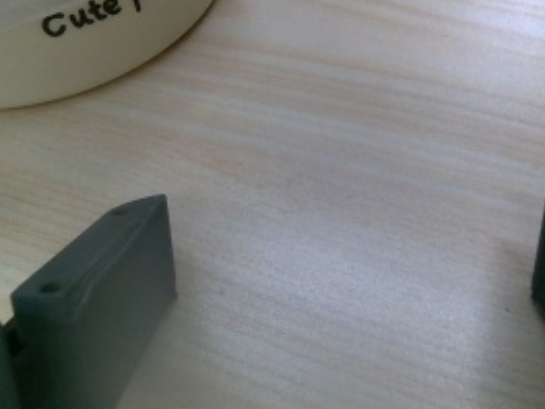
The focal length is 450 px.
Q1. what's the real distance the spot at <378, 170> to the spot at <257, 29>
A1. about 0.076 m

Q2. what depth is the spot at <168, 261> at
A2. about 0.097 m

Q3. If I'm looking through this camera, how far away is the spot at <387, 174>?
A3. about 0.137 m

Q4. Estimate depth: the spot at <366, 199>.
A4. about 0.134 m

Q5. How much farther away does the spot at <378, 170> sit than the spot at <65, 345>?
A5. about 0.072 m

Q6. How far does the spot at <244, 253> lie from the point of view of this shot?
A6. about 0.130 m

